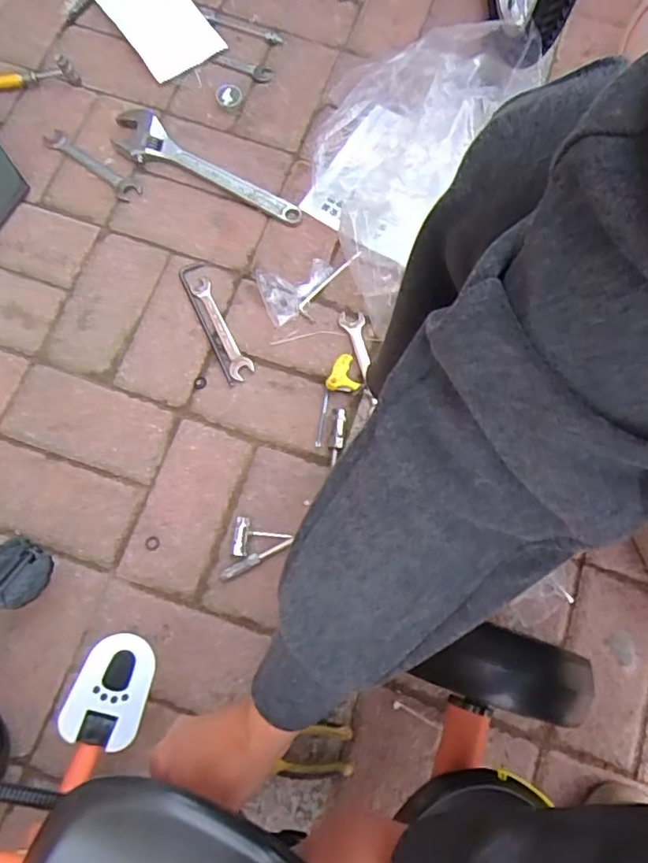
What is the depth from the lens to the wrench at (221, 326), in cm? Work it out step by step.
Edge pixels: (195, 286), (244, 379)
Actual size across the view ≈ 13.2 cm
Size in pixels = sqrt((244 - 195)^2 + (379 - 286)^2) = 105 px
Focal length ≈ 560 px
Depth = focal length * actual size / size in pixels = 560 * 13.2 / 105 = 70.4 cm
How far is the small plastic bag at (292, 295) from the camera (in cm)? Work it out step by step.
Edge pixels: (256, 286), (333, 271)
Actual size across the view ≈ 9.9 cm
Size in pixels = sqrt((333 - 256)^2 + (286 - 271)^2) = 78 px
Depth = focal length * actual size / size in pixels = 560 * 9.9 / 78 = 71.1 cm
